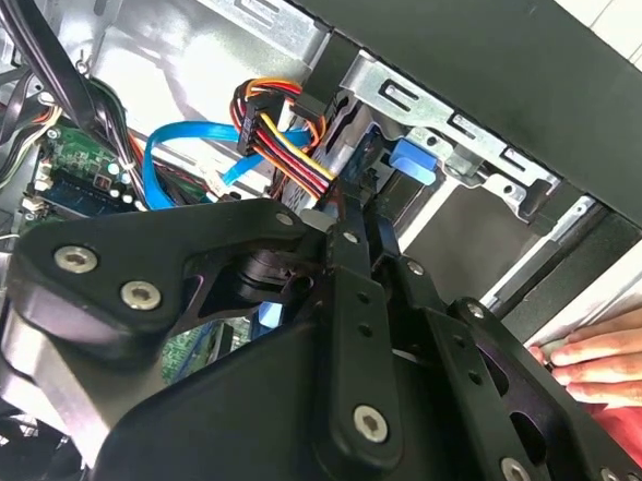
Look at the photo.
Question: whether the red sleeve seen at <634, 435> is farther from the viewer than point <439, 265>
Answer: yes

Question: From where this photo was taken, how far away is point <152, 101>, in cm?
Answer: 29.5 cm

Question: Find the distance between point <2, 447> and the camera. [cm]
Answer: 33.1 cm

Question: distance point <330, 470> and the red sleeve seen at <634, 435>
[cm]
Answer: 63.3 cm

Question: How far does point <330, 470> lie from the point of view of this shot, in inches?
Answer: 2.4 in

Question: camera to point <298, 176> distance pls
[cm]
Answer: 16.1 cm

